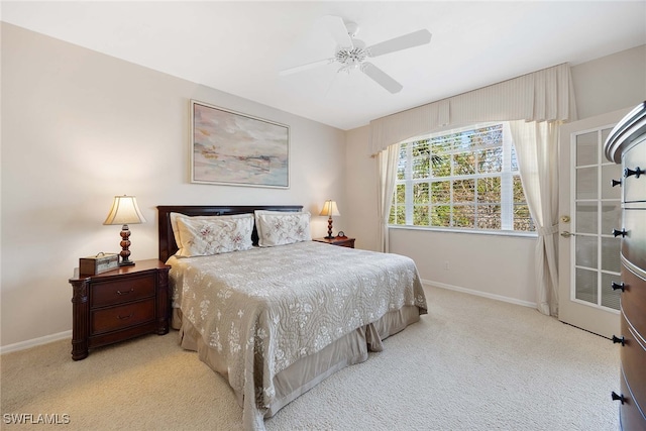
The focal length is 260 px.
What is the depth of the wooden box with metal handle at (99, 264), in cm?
210.0
